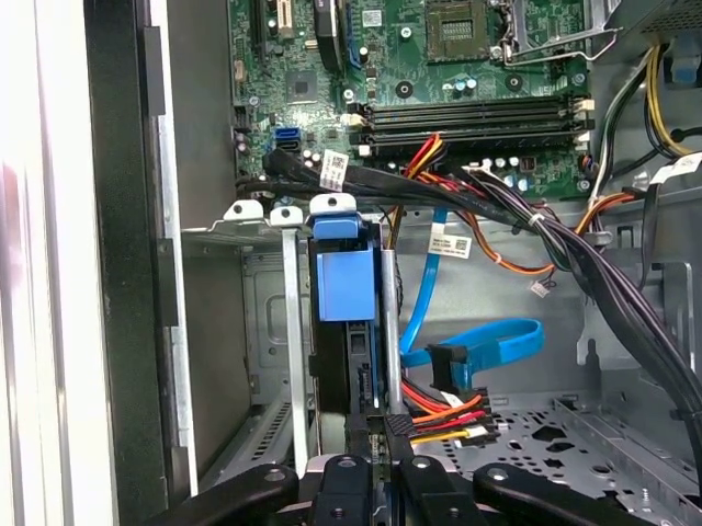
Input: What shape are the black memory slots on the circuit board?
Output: They are long, thin and straight.
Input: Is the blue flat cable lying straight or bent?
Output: The blue cable is bent into a loop.
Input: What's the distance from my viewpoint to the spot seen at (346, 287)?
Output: around 16.4cm
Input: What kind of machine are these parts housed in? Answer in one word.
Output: Computer
